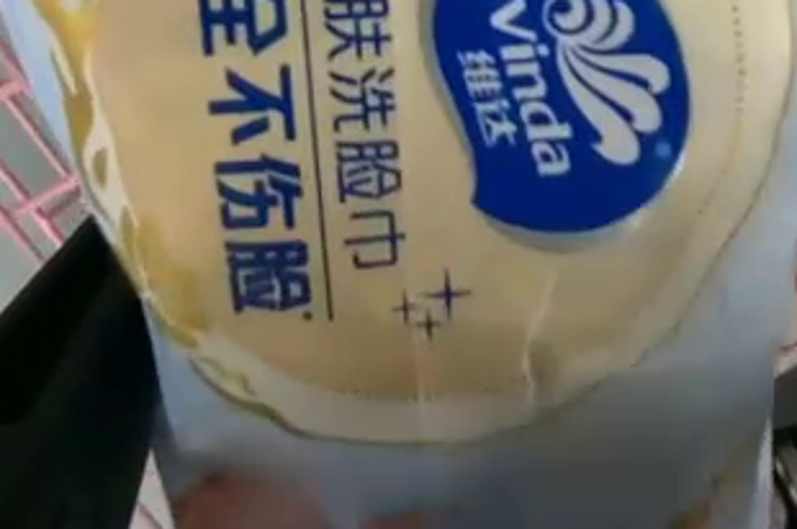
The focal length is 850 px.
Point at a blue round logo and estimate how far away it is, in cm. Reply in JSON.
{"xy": [551, 29], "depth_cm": 7.0}
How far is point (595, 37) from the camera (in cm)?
7.1
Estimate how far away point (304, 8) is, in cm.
7.0
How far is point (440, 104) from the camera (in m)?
0.07
